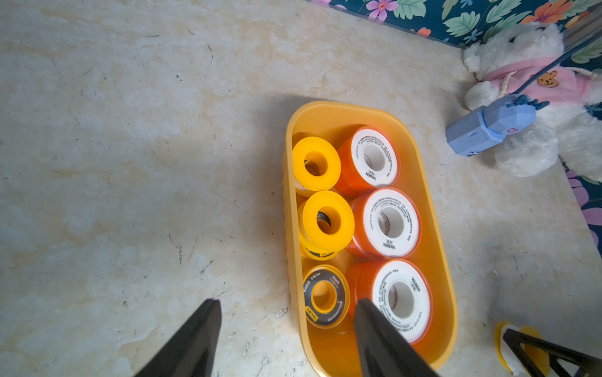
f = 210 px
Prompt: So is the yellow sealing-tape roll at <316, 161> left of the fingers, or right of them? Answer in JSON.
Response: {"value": "right"}

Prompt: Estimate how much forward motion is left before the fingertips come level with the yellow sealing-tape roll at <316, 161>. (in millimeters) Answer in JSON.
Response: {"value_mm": 165}

